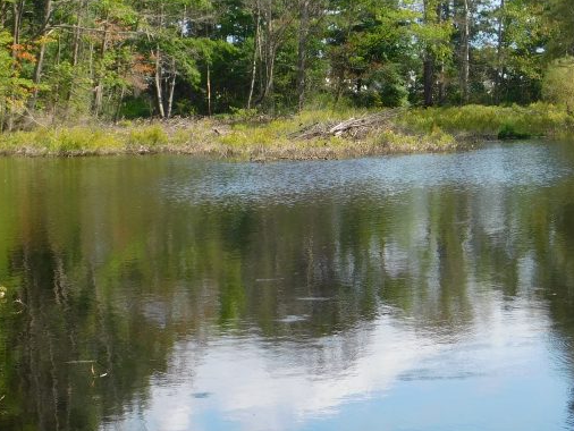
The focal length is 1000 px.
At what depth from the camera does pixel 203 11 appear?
149 ft

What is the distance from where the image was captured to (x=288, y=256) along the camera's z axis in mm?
12960

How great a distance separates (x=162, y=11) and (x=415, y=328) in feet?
124

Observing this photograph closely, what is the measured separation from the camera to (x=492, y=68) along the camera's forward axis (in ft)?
170

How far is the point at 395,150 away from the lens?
29286 millimetres

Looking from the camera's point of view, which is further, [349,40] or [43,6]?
[349,40]

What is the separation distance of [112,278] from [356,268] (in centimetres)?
293

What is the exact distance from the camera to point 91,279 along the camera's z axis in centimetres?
1172

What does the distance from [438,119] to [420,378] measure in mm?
32295

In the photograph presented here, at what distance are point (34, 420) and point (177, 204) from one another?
11160mm

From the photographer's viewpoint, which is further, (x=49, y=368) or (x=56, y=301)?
(x=56, y=301)

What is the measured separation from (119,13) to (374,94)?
15.0 metres

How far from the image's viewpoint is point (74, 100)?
1502 inches

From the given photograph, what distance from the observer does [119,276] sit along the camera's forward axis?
1188cm

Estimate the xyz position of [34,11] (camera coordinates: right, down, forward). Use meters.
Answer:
(-10.27, -8.29, 40.72)

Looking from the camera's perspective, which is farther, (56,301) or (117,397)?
(56,301)

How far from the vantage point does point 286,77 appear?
161 feet

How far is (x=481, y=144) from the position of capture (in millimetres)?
32117

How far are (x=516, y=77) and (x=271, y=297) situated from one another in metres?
44.3

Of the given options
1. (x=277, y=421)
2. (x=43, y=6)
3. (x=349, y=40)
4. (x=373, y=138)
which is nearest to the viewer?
(x=277, y=421)

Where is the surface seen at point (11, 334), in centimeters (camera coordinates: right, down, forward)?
(-255, 110, 930)

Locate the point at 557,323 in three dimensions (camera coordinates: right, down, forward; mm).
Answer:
(2527, 1011, 9335)

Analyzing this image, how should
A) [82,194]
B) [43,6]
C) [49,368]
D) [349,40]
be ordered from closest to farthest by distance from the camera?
[49,368] → [82,194] → [43,6] → [349,40]
